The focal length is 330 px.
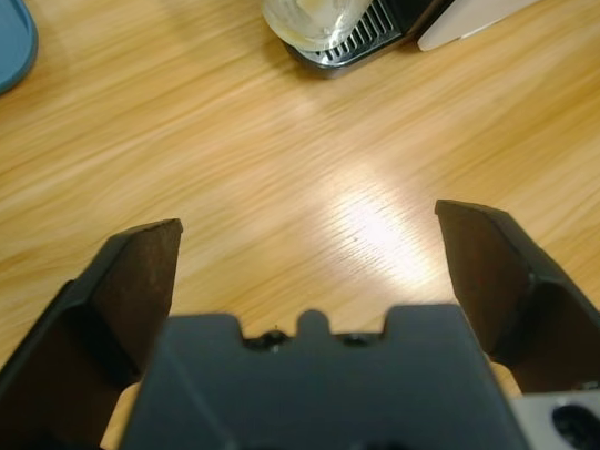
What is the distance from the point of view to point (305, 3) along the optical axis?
0.180 meters

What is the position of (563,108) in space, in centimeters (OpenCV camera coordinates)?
(22.8, -10.1, 28.5)

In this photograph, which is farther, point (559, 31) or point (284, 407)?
point (559, 31)

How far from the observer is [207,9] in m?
0.227

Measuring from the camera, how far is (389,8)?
22.6 centimetres

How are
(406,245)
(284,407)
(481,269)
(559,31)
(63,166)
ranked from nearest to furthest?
(284,407), (481,269), (63,166), (406,245), (559,31)

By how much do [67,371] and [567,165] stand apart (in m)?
0.363

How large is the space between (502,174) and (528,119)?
2.11 inches

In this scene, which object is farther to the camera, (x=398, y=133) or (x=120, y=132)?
(x=398, y=133)

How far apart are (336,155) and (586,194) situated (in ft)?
0.758

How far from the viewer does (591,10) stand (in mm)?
296

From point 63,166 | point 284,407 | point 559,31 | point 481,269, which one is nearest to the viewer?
point 284,407

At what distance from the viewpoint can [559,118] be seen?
0.930ft

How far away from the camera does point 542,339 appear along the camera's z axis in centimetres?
7.6

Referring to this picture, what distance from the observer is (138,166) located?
21.4 centimetres

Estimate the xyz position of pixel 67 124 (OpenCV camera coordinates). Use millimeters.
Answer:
(-143, -61, 207)

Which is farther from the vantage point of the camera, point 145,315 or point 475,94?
point 475,94

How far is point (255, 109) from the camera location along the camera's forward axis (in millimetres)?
231

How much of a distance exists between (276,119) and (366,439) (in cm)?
21.8

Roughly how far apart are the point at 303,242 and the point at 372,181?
6.9 centimetres

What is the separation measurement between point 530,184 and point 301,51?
0.215m

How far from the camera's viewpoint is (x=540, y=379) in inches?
2.99

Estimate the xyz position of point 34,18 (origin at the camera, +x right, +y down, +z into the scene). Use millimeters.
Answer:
(-162, -127, 205)
